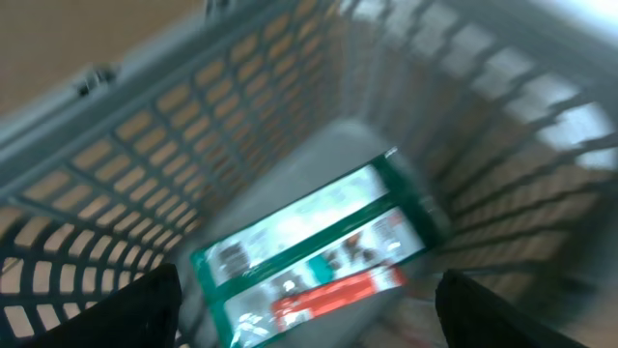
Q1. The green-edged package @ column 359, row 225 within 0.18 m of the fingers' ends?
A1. no

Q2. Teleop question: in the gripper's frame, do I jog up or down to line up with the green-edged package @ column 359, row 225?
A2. down

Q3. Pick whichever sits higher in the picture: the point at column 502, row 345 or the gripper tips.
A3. the gripper tips

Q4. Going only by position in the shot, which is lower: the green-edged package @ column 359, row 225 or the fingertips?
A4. the fingertips

